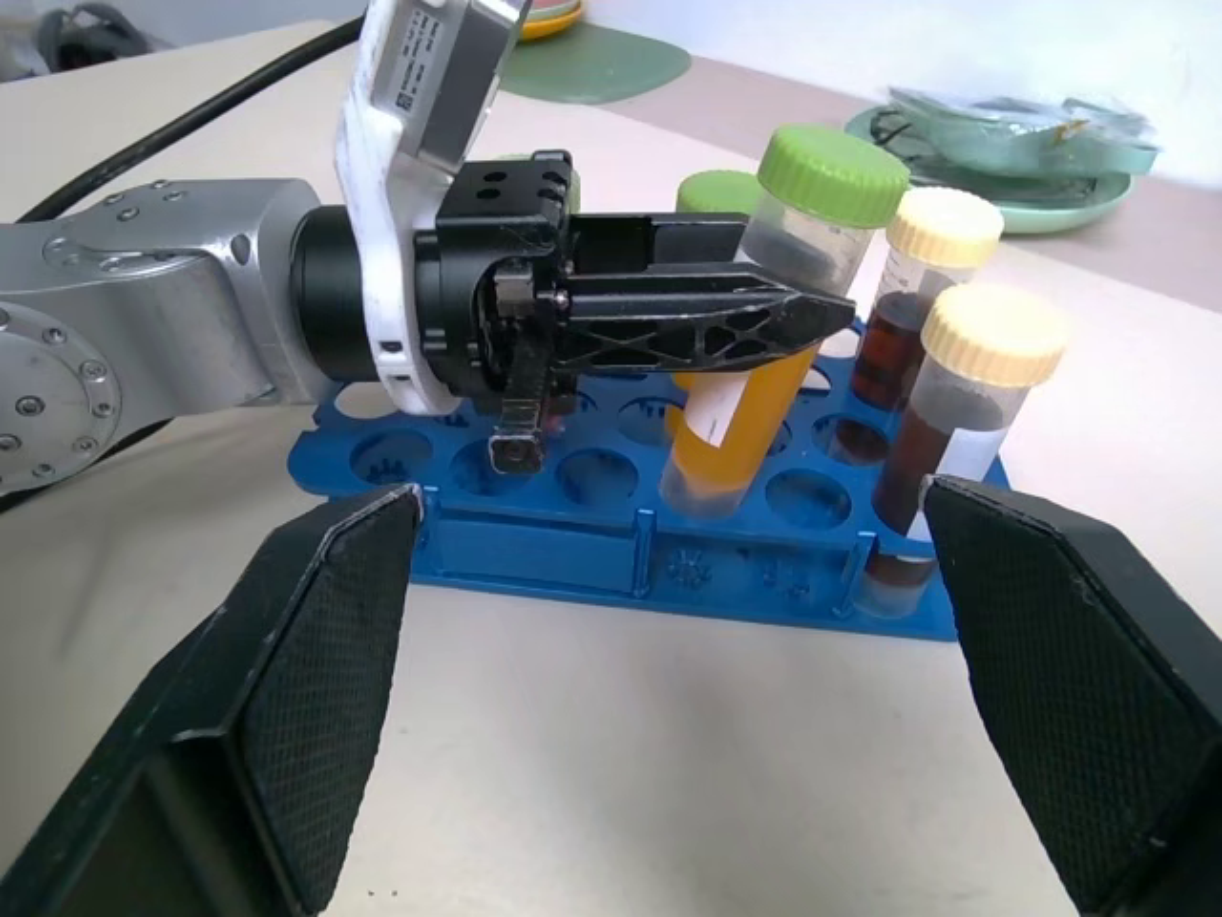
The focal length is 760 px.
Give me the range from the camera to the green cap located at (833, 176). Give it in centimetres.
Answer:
It's about 17 cm away.
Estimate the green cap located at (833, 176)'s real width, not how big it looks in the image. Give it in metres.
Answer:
Something like 0.03 m.
